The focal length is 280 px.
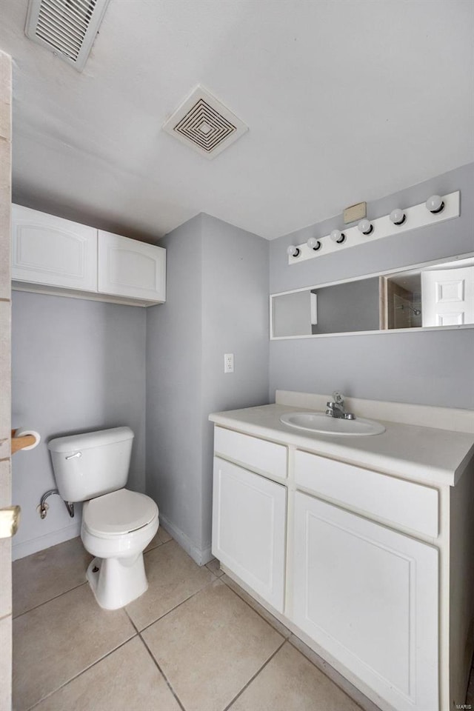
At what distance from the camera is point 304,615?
1.12 meters

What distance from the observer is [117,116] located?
104 cm

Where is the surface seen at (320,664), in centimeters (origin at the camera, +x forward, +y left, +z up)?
(113, -33, -123)

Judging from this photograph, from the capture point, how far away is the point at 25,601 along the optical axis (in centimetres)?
141

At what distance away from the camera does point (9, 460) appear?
2.37 feet

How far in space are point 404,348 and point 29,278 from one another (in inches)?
76.5

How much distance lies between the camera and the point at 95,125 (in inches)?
42.3

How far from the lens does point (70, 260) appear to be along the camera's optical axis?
159cm

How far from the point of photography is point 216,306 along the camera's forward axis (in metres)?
1.75

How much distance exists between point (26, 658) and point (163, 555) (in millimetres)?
724

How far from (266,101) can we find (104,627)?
2227 millimetres

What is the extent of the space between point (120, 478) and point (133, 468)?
1.19 feet

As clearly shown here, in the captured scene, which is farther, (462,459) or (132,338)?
(132,338)

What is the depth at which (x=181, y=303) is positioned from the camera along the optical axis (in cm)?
184

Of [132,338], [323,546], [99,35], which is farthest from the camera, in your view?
[132,338]

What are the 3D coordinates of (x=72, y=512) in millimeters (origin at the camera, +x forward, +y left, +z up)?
(1782, 1032, -986)

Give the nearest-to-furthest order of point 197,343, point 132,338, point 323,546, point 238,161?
point 323,546 → point 238,161 → point 197,343 → point 132,338

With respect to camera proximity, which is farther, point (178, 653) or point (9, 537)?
point (178, 653)

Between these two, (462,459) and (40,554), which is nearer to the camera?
(462,459)

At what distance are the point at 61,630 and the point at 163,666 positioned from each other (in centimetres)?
51

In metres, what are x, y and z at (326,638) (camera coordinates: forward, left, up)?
(1.05, -0.33, -1.05)

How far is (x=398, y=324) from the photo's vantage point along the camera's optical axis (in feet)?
4.76

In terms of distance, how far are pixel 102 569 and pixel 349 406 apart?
1536 mm
